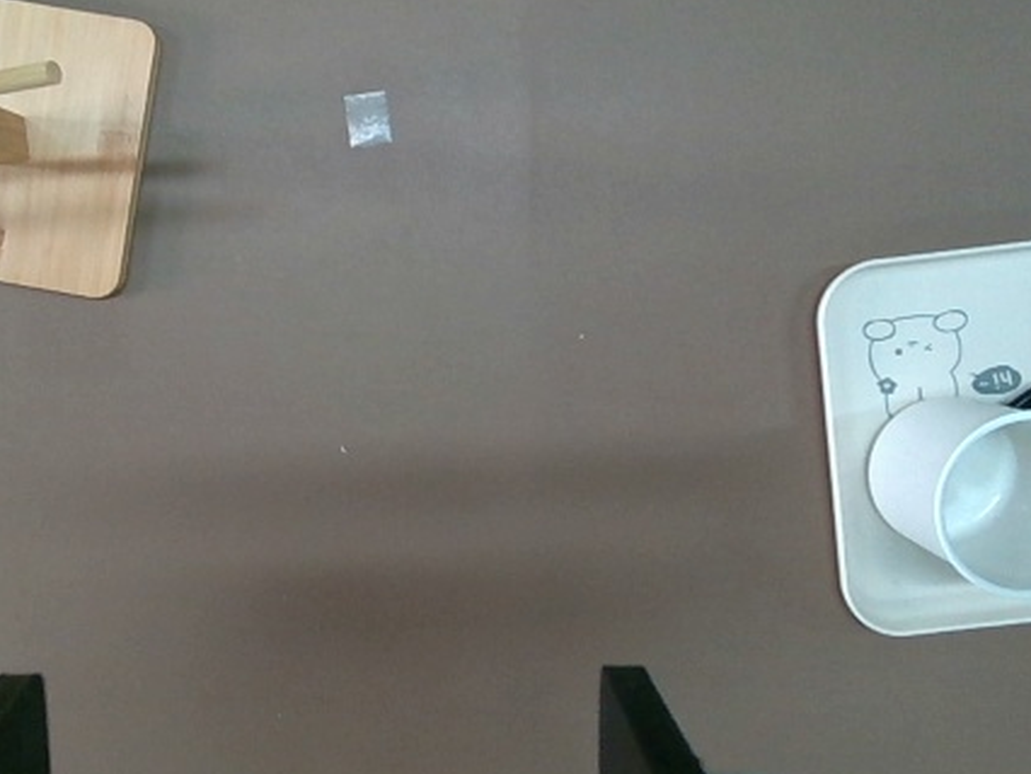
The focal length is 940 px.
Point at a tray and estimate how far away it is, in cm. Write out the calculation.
Pixel: (959, 289)
Opposite edges: (981, 246), (1014, 625)
Apparent size = √((1014 − 981)² + (625 − 246)²) = 380 px
Actual size ≈ 22.1 cm
Depth = focal length × actual size / apparent size = 940 × 22.1 / 380 = 54.7 cm
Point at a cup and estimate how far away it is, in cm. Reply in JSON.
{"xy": [998, 497], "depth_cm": 54.0}
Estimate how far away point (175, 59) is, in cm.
53.7
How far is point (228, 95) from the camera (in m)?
0.54
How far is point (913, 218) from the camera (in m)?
0.53
